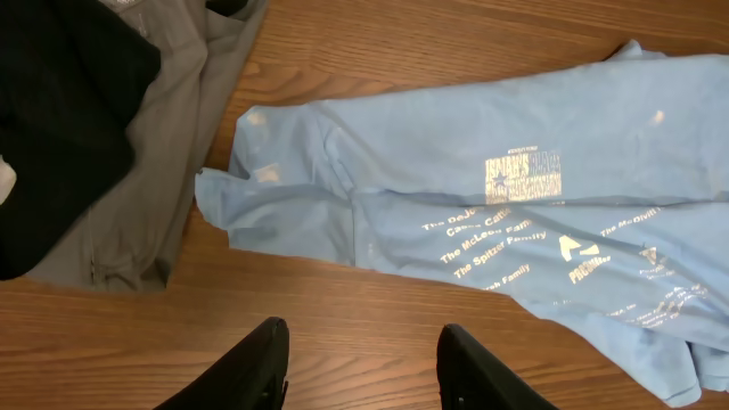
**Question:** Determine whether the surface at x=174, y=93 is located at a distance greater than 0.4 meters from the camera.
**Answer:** no

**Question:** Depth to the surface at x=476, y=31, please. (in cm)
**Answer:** roughly 37.8 centimeters

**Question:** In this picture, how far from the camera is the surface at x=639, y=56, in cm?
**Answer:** roughly 39.7 centimeters

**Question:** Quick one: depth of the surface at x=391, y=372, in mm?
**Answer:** roughly 396 millimeters

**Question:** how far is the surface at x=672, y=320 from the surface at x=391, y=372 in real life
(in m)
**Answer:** roughly 0.319 meters

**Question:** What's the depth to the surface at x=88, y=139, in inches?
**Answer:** roughly 8.9 inches

